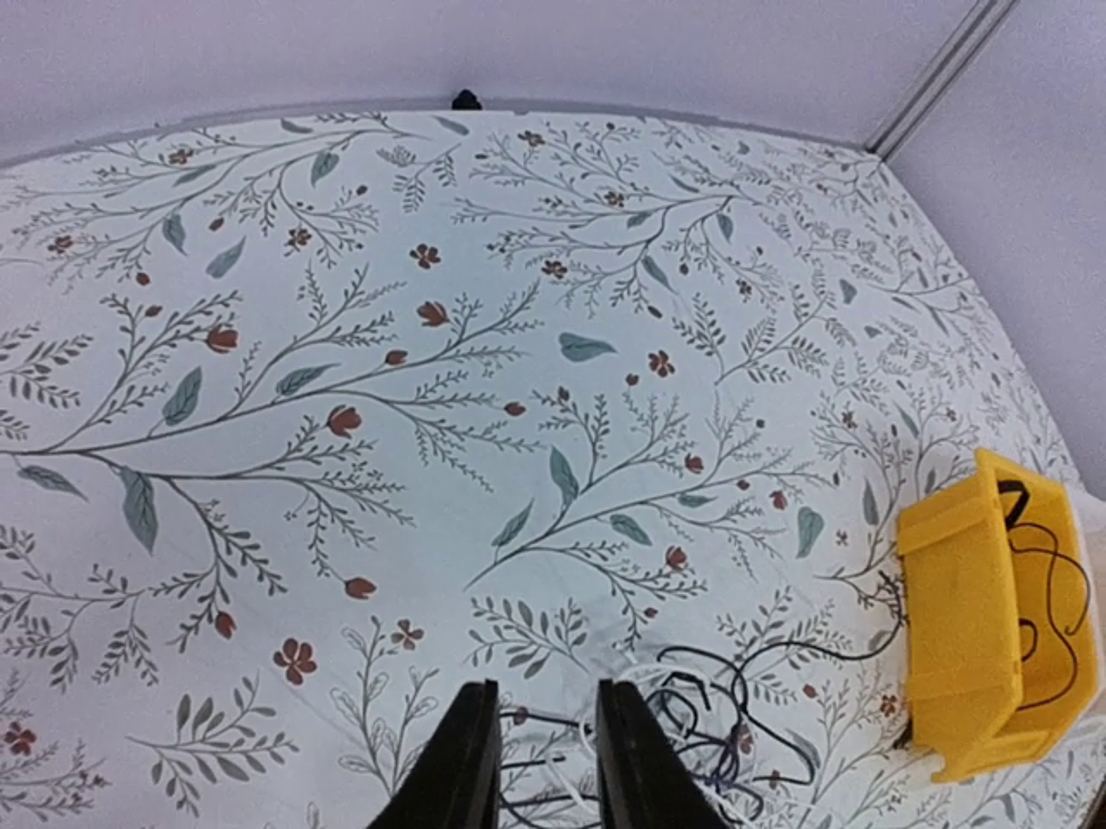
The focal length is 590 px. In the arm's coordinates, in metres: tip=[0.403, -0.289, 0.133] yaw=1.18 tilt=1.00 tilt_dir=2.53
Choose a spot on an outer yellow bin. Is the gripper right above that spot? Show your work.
Outer yellow bin: at (970, 588)
Spot straight below the gripper: (437, 703)
Error right in the picture: about 0.264 m
Error up in the picture: about 0.036 m
Picture right, in the arm's axes = (cos(yaw), sin(yaw)) = (cos(1.18), sin(1.18)) = (0.381, 0.925)
Picture up, in the arm's axes = (-sin(yaw), cos(yaw)) = (-0.925, 0.381)
Move = error right * picture right + error up * picture up = 0.264 * (0.381, 0.925) + 0.036 * (-0.925, 0.381) = (0.067, 0.258) m
Goal = tip + move = (0.403, -0.289) + (0.067, 0.258) = (0.470, -0.031) m
Distance to move = sqrt(0.067^2 + 0.258^2) = 0.267 m
Lined up (within 0.02 m)? 0.267 >= 0.02, so no
